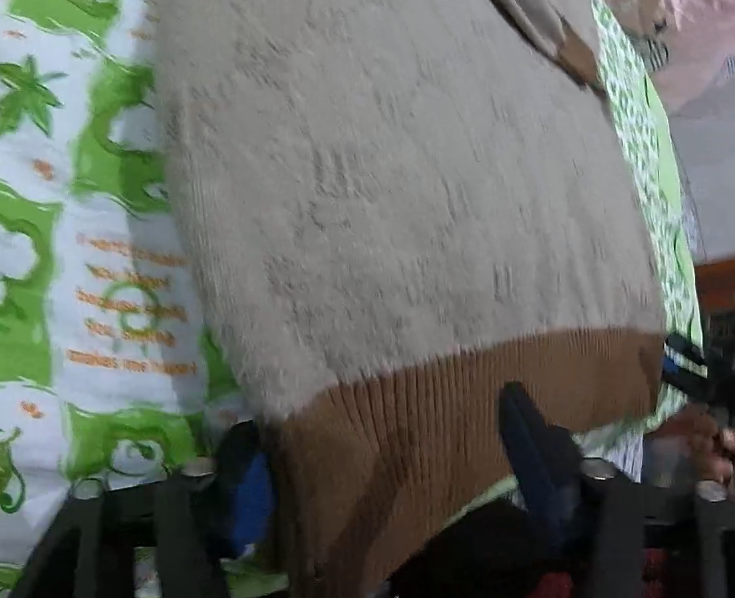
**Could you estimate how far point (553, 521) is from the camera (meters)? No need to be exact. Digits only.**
0.07

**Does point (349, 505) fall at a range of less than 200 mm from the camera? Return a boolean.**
true

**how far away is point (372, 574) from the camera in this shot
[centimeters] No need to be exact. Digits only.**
12

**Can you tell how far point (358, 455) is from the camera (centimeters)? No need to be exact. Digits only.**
12

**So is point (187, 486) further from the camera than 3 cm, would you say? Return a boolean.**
true

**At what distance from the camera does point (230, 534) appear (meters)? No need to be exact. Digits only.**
0.07

